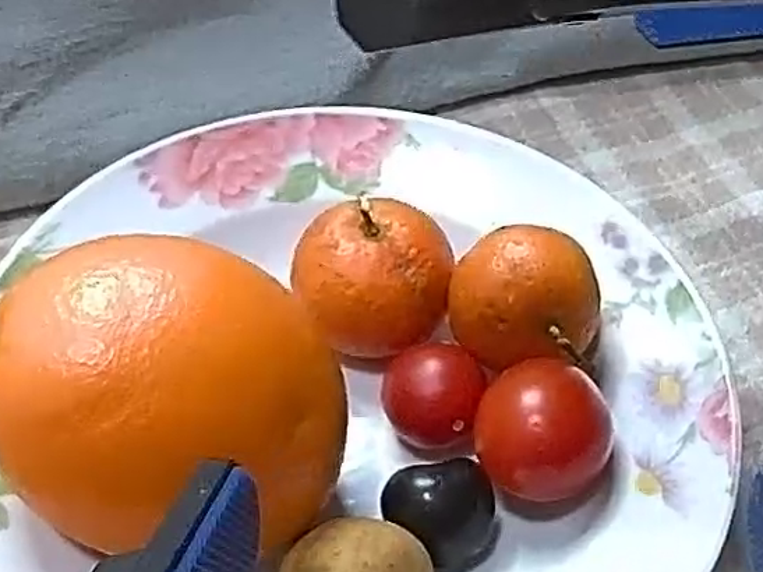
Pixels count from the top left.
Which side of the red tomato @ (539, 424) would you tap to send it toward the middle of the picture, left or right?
right
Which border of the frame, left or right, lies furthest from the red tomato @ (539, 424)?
left
